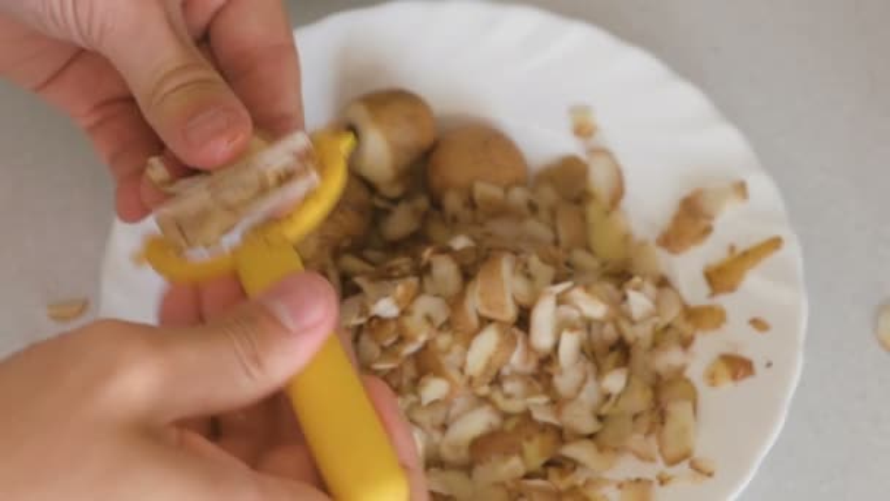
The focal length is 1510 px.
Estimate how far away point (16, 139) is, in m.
0.640
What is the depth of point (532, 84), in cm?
60.0
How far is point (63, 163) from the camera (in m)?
0.634
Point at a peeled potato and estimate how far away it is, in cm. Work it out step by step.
Position in the image: (390, 136)
Edge pixels: (384, 195), (395, 90)
Size in pixels = √((395 - 384)² + (195 - 90)²) = 106 px
Physical size ≈ 4.1 cm
Depth = focal length · physical size / size in pixels = 1510 · 4.1 / 106 = 58.4 cm
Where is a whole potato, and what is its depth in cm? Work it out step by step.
Position in the image: (475, 160)
Edge pixels: (428, 166), (521, 156)
Size in pixels = √((521 - 428)² + (166 - 156)²) = 94 px
Physical size ≈ 3.7 cm
Depth = focal length · physical size / size in pixels = 1510 · 3.7 / 94 = 59.4 cm
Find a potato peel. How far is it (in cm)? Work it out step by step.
Position in the image: (739, 265)
Edge pixels: (709, 286), (782, 239)
Size in pixels = √((782 - 709)² + (286 - 239)²) = 87 px
Physical size ≈ 3.2 cm
Depth = focal length · physical size / size in pixels = 1510 · 3.2 / 87 = 55.5 cm
